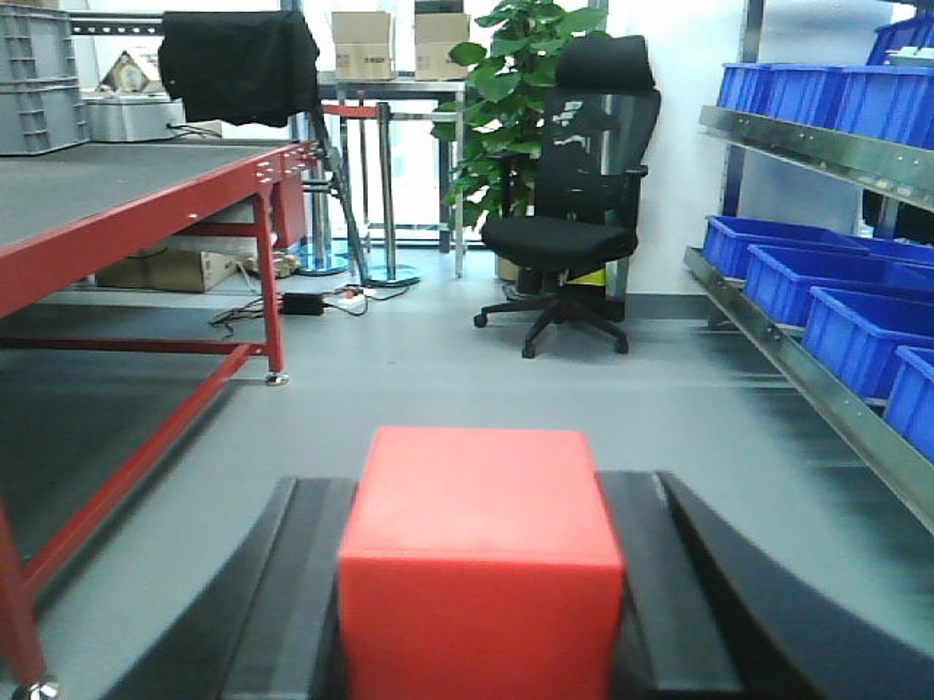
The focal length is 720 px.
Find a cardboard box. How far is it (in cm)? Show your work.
Location: (365, 57)
Opposite edges: (334, 45), (391, 45)
Size in pixels = 391 - 334 = 57 px
Real size ≈ 26.2 cm
Distance from the camera = focal length * real size / size in pixels = 720 * 26.2 / 57 = 330.9 cm
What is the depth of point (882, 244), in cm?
257.3
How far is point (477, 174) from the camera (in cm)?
330.2
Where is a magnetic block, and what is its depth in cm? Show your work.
Location: (482, 560)
Opposite edges: (339, 563), (622, 563)
Size in pixels = 622 - 339 = 283 px
Real size ≈ 3.2 cm
Distance from the camera = focal length * real size / size in pixels = 720 * 3.2 / 283 = 8.1 cm
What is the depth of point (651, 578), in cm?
8.3
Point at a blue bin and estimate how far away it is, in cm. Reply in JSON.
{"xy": [854, 331], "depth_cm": 164.3}
